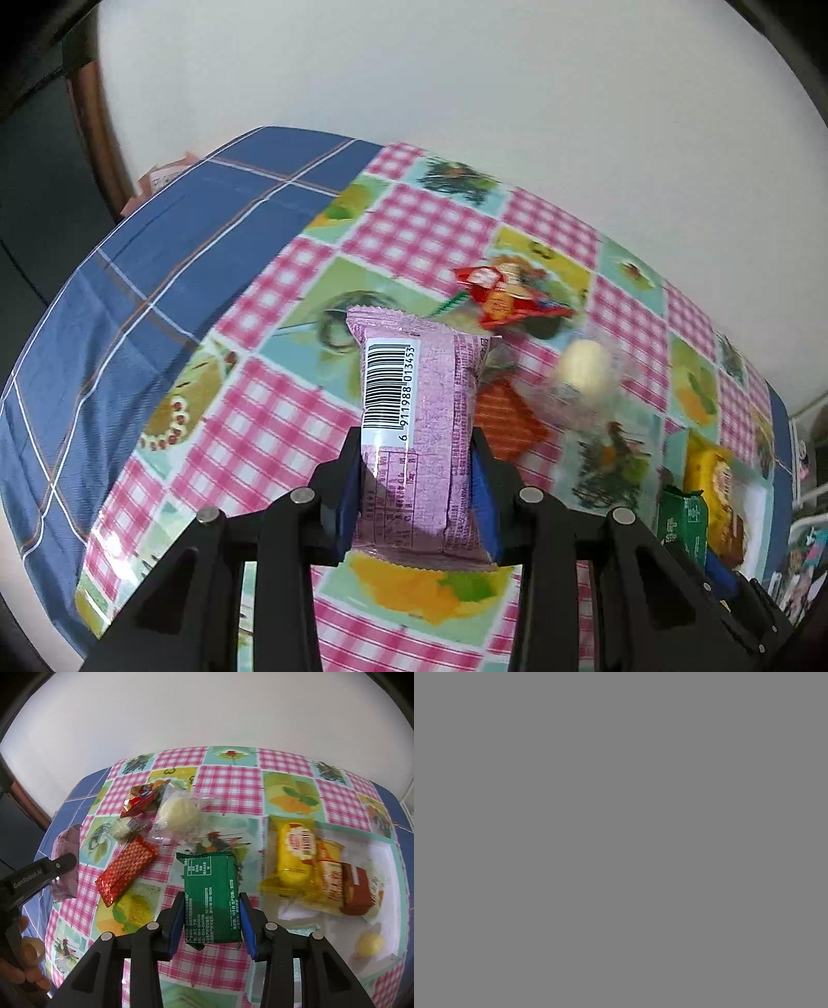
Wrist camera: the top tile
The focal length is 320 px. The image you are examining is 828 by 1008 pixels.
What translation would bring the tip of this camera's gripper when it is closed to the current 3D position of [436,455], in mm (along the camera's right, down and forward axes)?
(8, -3, -33)

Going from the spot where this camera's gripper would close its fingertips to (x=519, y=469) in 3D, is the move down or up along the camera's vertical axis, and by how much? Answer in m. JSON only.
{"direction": "down", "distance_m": 0.048}

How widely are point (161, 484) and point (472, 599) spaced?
0.230 m

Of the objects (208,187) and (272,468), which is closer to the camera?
(272,468)

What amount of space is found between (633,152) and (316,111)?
45.6 centimetres

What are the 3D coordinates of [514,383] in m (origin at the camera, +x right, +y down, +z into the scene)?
(0.081, 0.022, 0.242)

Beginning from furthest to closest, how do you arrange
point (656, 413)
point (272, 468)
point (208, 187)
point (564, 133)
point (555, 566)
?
point (208, 187) → point (564, 133) → point (656, 413) → point (272, 468) → point (555, 566)

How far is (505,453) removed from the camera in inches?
8.00

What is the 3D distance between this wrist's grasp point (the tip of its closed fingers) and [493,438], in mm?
97

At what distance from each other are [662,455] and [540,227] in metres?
0.279

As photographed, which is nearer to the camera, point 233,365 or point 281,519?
point 281,519

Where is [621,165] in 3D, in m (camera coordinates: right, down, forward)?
(0.248, -0.228, 0.268)

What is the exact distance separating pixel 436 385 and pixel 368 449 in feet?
0.102

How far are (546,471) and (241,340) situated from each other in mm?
254

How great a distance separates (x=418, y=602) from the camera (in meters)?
0.157

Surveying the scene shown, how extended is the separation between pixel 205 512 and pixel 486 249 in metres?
0.305

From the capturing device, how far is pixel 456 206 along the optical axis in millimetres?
318

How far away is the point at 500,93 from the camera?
0.270 meters

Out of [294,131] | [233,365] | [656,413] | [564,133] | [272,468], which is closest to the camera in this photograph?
[272,468]

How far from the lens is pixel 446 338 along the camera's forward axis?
0.116 metres

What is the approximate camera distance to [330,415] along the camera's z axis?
0.686 ft

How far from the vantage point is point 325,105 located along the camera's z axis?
0.364 metres

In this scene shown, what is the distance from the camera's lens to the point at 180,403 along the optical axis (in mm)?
192

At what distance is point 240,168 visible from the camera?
34.3 cm

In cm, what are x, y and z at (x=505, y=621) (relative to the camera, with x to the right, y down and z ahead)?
(6.3, 18.2, 15.3)

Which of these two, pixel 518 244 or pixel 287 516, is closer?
pixel 287 516

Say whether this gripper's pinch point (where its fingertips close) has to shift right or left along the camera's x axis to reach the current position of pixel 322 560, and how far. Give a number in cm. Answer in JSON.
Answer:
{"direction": "left", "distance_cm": 2.1}
